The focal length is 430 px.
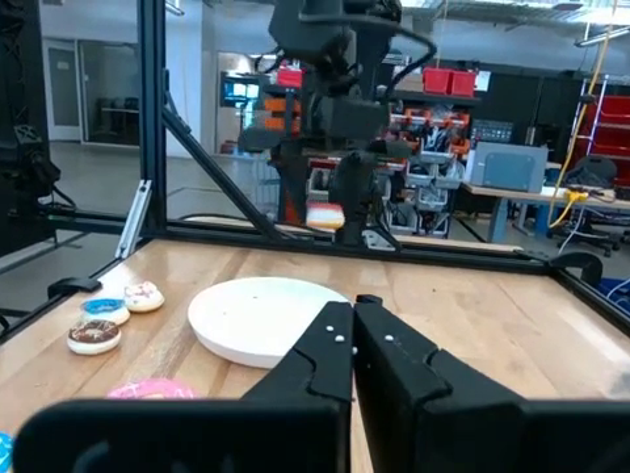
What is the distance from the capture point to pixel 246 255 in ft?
2.39

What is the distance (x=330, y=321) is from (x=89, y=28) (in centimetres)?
559.0

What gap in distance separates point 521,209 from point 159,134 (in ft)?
12.22

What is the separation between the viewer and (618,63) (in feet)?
15.26

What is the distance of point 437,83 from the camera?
232.4cm

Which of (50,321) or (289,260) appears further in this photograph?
(289,260)

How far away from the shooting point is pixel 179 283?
597mm

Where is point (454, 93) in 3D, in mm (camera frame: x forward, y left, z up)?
(2314, -761, 775)

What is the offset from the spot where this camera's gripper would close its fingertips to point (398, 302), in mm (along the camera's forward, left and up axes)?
(488, -108, -74)

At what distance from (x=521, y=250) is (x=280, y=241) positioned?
477 millimetres

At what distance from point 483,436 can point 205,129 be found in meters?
5.13

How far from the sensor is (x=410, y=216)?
241.8 cm

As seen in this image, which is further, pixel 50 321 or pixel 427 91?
pixel 427 91

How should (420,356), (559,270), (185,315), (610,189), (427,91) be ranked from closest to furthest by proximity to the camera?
1. (420,356)
2. (185,315)
3. (559,270)
4. (427,91)
5. (610,189)

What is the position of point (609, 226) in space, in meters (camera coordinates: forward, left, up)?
(3.795, -2.639, 0.089)

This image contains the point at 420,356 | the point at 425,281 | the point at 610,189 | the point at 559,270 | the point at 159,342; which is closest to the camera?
the point at 420,356

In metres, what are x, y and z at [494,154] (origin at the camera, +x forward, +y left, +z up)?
(2.281, -0.961, 0.440)

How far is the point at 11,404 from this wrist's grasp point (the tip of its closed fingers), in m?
0.36

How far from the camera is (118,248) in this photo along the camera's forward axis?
2.252 feet

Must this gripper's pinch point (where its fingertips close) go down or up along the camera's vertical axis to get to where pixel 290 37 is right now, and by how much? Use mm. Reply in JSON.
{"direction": "up", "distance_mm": 186}

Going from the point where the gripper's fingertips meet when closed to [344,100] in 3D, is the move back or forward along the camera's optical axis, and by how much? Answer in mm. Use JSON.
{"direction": "forward", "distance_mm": 284}

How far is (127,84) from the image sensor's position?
4.67 m

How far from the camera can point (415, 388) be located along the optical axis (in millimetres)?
62

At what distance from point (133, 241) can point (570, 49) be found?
5.32 meters

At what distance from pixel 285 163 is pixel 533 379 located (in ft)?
1.11

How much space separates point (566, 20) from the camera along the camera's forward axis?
14.724 feet

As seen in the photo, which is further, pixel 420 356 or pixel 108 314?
pixel 108 314
